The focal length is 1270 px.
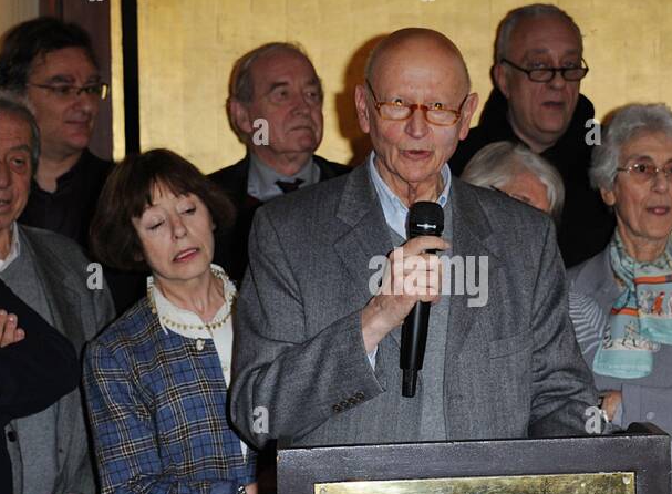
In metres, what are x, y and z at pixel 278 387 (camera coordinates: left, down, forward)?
(0.09, 0.23, 2.07)

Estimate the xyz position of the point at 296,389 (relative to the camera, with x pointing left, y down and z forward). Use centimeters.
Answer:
(6, 23, 204)

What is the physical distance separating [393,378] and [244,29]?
7.69 feet

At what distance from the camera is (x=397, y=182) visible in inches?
90.8

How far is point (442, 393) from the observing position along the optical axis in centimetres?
223

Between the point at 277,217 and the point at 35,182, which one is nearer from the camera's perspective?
the point at 277,217

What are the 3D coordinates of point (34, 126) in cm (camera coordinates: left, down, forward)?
(72, -29, 315)

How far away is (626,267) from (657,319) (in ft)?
0.50

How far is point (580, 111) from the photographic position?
151 inches

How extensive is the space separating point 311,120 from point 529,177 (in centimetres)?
80

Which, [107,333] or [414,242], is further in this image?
[107,333]

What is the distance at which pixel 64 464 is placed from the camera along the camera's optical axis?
118 inches

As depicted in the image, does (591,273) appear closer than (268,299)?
No

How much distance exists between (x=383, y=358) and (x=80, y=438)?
3.71 ft

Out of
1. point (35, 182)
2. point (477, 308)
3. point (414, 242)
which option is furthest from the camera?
point (35, 182)

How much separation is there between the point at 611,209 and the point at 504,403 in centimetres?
140

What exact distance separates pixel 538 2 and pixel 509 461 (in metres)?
2.85

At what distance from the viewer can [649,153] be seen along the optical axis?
120 inches

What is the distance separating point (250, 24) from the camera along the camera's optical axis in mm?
4292

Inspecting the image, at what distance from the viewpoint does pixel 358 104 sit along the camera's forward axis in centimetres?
233

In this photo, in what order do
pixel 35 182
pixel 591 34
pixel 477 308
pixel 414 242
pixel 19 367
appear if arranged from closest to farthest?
1. pixel 414 242
2. pixel 477 308
3. pixel 19 367
4. pixel 35 182
5. pixel 591 34

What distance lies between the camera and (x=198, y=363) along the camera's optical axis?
2.84 meters

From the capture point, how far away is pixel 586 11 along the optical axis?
4.21 m
